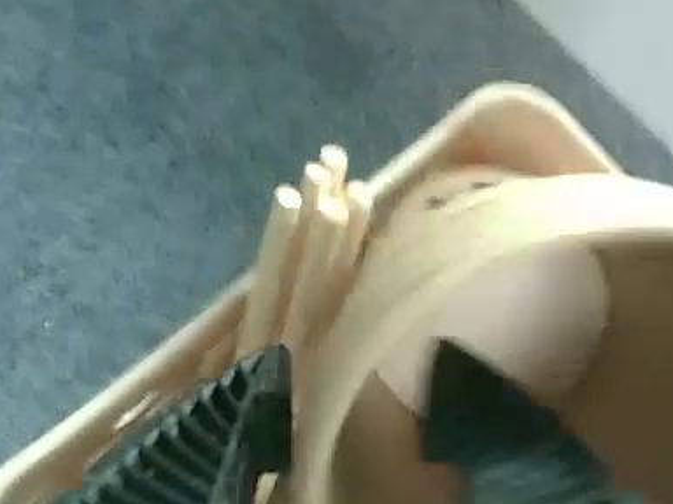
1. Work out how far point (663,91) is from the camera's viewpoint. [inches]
14.8 inches
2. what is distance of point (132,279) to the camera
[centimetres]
29.9 centimetres
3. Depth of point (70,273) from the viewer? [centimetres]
29.4 centimetres
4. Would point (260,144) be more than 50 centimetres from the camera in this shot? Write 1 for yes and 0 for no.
0
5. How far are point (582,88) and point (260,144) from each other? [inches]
6.6 inches
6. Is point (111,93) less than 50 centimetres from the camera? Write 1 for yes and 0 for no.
1
